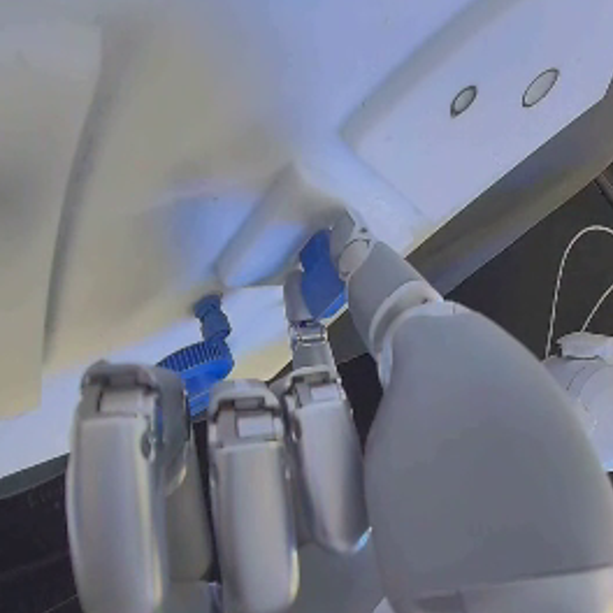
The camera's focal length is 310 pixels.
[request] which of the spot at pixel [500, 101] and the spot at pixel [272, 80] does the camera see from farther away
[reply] the spot at pixel [500, 101]
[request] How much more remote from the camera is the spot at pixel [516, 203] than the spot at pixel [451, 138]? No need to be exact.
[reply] 17 cm
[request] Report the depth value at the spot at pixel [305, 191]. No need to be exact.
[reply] 11 cm
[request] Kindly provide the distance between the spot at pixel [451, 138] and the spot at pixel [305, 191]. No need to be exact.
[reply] 7 cm
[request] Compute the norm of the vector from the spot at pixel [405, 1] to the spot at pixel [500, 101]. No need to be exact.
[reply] 7 cm
